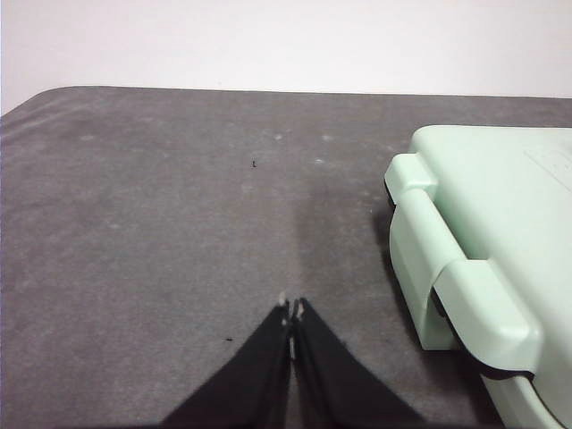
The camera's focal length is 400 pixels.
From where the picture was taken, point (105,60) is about 64 cm away.
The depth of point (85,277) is 29 cm.
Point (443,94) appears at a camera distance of 70 cm.
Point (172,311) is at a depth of 27 cm.
